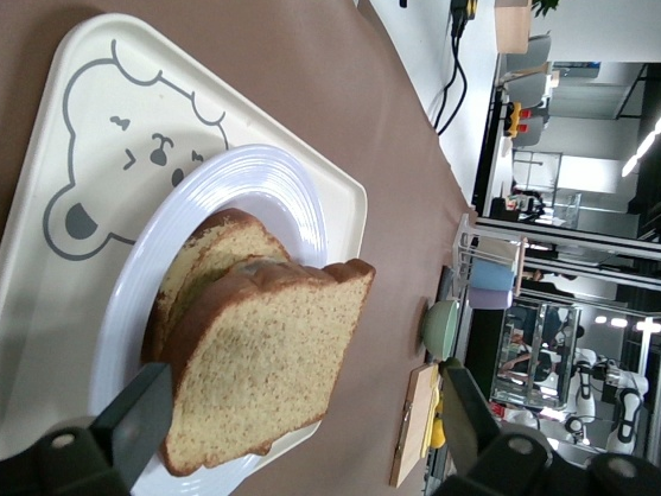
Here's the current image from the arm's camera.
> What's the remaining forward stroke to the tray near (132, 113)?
approximately 6.8 centimetres
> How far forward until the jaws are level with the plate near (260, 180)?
approximately 12.5 centimetres
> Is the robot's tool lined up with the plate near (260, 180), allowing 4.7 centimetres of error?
no
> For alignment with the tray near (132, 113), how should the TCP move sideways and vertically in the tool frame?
left by 9.0 centimetres, then up by 10.7 centimetres
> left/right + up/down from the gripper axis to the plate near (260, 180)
left by 3.7 centimetres, then up by 7.3 centimetres
